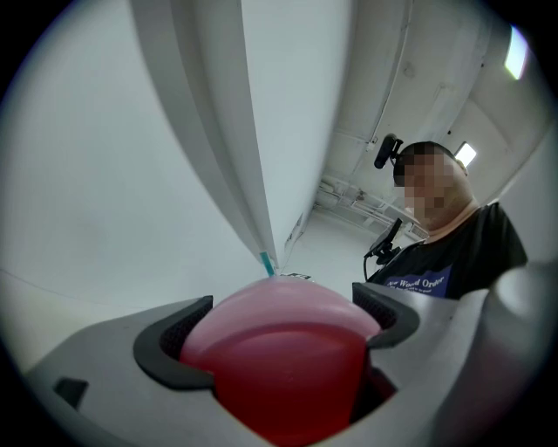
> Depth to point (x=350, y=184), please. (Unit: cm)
about 205.6 cm
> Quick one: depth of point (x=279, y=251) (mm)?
about 1526 mm
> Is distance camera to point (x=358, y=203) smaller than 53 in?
no
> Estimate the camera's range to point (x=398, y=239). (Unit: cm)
about 210.1 cm
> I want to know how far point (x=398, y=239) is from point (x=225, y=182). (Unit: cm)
about 302.1 cm
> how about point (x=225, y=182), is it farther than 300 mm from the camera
yes
